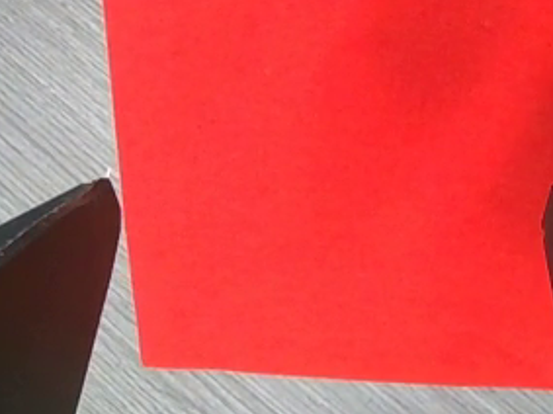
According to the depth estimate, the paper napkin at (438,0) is 0.21 m from the camera.
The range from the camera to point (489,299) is 0.23 m.
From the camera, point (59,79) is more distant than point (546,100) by 0.06 m.
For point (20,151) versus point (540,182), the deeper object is point (20,151).
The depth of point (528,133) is 0.21 m.
